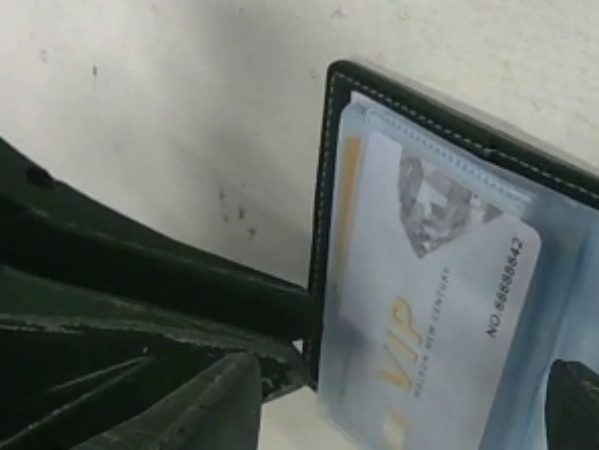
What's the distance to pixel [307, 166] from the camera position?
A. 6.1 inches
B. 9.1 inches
B
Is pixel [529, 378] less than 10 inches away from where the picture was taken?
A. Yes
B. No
A
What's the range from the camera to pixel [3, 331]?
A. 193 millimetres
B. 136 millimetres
A
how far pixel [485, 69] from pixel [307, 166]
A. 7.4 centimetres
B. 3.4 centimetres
A
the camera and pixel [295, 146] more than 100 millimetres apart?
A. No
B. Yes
B
